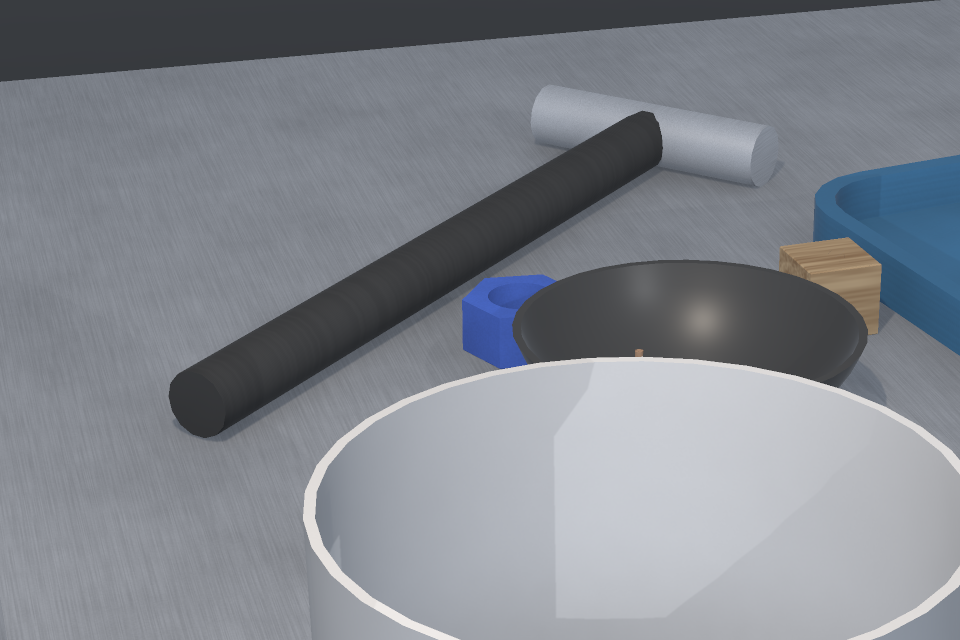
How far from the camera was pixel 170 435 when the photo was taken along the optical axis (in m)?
0.894

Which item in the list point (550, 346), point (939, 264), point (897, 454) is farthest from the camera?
point (939, 264)

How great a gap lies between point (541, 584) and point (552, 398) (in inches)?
2.29

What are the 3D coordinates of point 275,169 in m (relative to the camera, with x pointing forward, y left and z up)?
(1.138, 0.091, 0.067)

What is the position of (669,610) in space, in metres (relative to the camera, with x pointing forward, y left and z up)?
(0.746, -0.055, -0.084)

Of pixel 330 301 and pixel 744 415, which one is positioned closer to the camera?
pixel 744 415

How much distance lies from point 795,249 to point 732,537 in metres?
0.257

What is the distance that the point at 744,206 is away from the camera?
1090mm

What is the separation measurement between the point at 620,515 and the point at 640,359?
1.90 inches

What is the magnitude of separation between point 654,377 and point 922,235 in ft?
1.177

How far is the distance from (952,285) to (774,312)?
0.075m

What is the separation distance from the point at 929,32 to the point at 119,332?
52.0 cm

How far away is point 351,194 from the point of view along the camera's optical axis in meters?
1.108

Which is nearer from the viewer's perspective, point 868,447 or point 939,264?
point 868,447

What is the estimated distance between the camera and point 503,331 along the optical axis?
3.068 feet

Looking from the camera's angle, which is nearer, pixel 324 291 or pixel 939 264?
pixel 324 291

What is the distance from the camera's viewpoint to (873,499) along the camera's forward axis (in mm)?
697

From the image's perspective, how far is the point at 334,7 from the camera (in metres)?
3.562

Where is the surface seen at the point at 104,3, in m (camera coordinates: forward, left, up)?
(3.592, 0.525, 0.443)

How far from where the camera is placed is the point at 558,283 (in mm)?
923

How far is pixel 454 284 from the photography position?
99.4 cm

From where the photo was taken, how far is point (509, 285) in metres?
0.963

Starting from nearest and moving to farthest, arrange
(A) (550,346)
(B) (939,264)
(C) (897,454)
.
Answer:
(C) (897,454) < (A) (550,346) < (B) (939,264)
